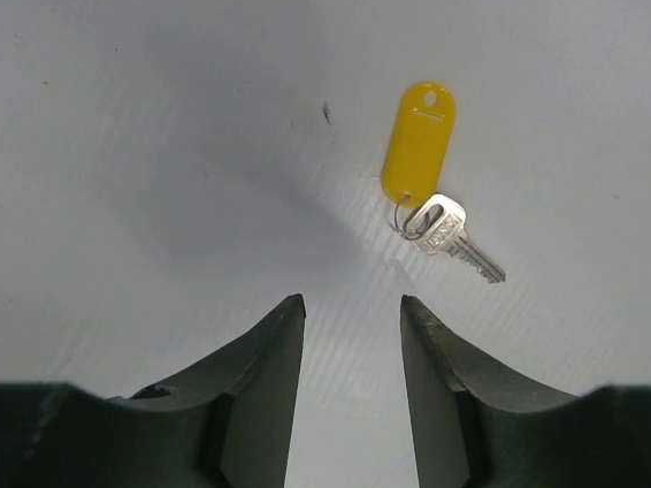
Camera distance of the yellow-tagged key, in centimetres? Just the number. 17.3
How wide must the gripper open to fit around the yellow-tagged key, in centimetres? Just the number. 2.1
How long is the yellow-tagged key, in centimetres? Just the number. 4.8
